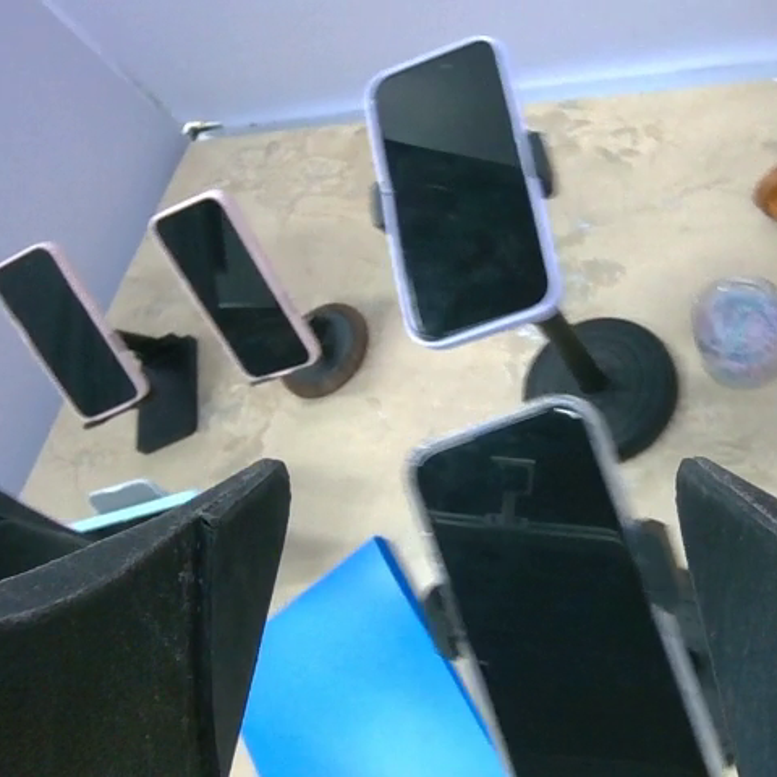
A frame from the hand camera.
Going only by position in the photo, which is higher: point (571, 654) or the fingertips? The fingertips.
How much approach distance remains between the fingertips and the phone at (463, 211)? 19.8 cm.
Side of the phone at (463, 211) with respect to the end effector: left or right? Left.
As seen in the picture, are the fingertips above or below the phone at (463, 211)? Below.
